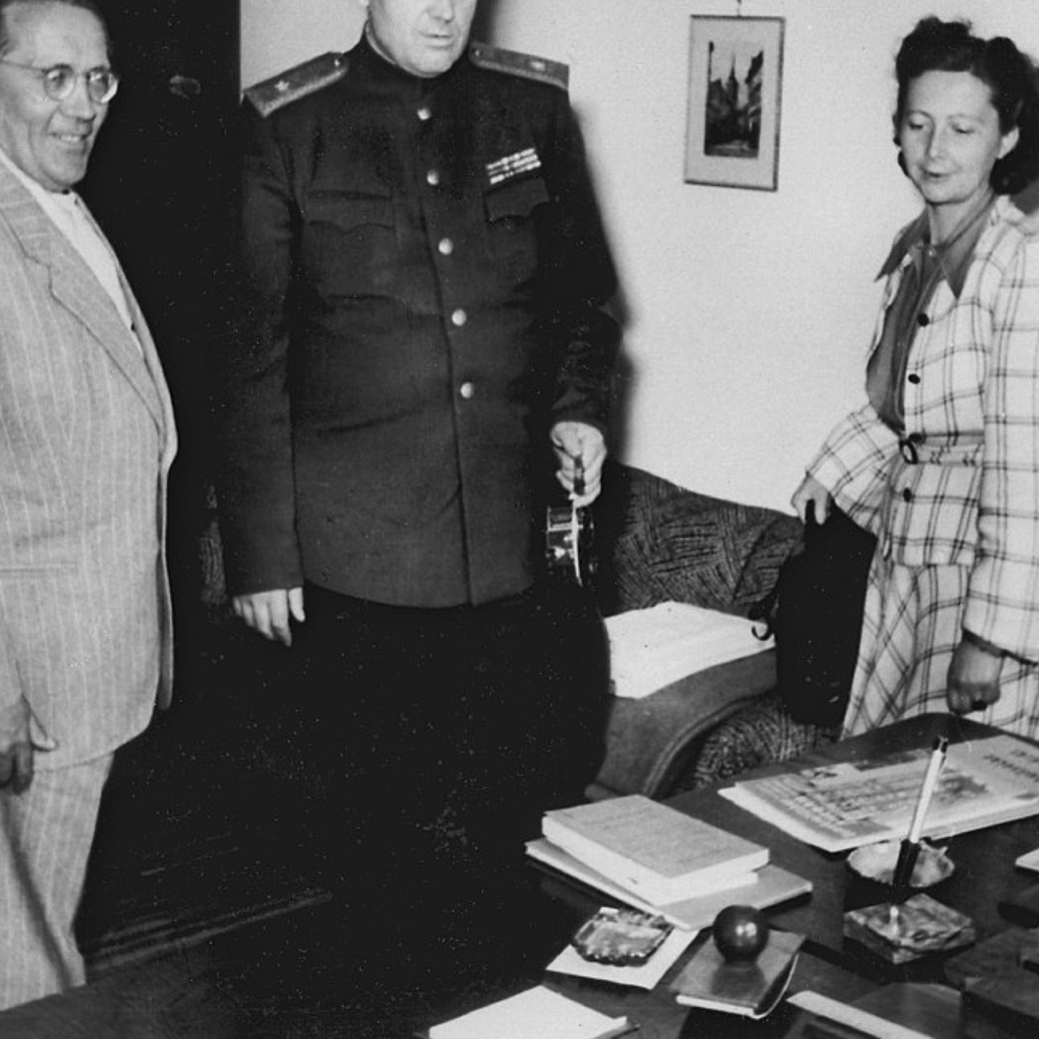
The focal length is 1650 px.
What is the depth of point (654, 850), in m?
1.754
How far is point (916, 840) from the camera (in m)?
1.713
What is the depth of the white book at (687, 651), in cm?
319.1
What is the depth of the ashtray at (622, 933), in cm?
158.2
